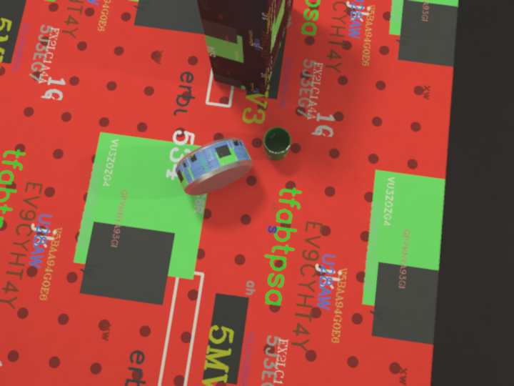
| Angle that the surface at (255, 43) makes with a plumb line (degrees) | 0° |
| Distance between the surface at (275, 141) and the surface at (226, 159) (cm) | 10.4 cm |
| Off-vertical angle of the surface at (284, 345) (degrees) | 90° |
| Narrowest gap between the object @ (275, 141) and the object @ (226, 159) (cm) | 2.2 cm |
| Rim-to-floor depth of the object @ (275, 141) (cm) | 3.3 cm |
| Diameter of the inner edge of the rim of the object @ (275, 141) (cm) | 3.0 cm |
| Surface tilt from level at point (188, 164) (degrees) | 37° |
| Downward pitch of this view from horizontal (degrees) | 80° |
